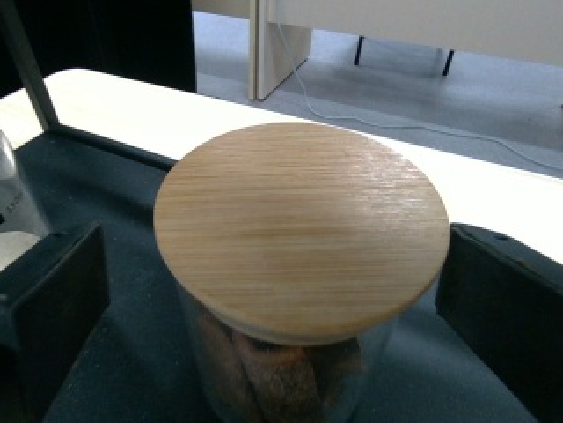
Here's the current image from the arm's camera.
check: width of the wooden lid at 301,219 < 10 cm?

yes

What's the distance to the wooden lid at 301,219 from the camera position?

about 86 mm

